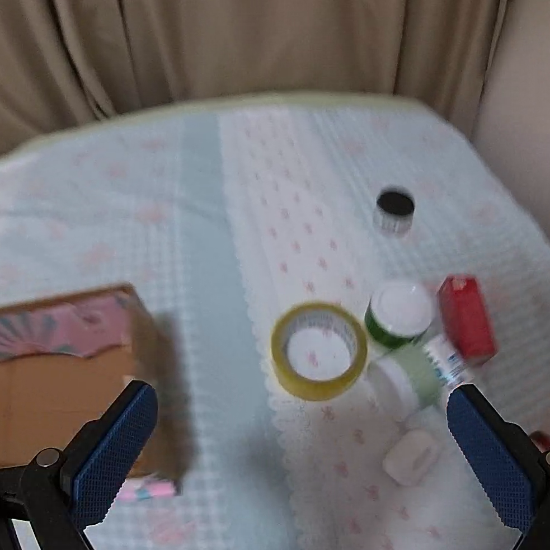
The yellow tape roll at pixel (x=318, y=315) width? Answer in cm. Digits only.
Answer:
9.6
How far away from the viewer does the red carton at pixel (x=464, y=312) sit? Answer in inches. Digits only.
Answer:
13.8
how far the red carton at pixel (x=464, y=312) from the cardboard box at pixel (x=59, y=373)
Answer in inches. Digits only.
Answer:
18.4
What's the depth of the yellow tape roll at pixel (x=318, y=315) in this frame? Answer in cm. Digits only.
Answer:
37.9
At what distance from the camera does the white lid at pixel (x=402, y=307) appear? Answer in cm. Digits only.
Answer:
35.8
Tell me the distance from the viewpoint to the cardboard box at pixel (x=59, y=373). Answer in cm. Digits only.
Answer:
31.6
